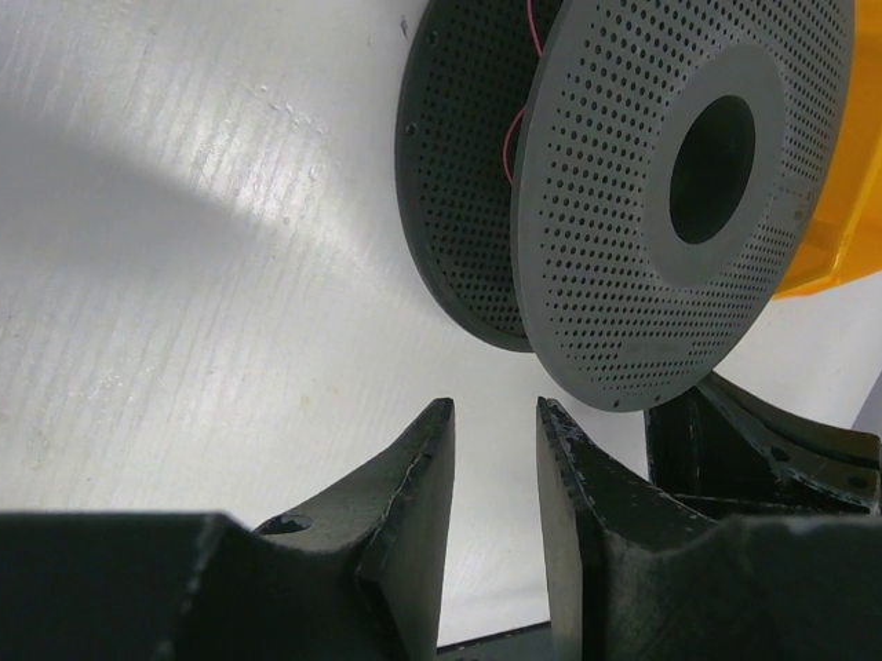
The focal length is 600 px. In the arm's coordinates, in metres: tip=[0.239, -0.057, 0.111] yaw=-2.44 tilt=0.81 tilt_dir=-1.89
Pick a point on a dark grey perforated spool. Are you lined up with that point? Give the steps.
Dark grey perforated spool: pixel (645, 276)
Going straight down, the gripper lands at: (324, 296)
Offset right in the picture: about 0.090 m
Offset up in the picture: about 0.005 m
Picture right, in the arm's axes = (cos(yaw), sin(yaw)) = (cos(-2.44), sin(-2.44)) = (-0.764, -0.645)
Picture up, in the arm's axes = (-sin(yaw), cos(yaw)) = (0.645, -0.764)
Move = offset right * picture right + offset up * picture up = 0.090 * (-0.764, -0.645) + 0.005 * (0.645, -0.764) = (-0.066, -0.062) m
New position = tip + move = (0.239, -0.057) + (-0.066, -0.062) = (0.173, -0.119) m
Length of the move = sqrt((-0.066)^2 + (-0.062)^2) = 0.091 m
Lined up (within 0.02 m)? 0.091 >= 0.02, so no
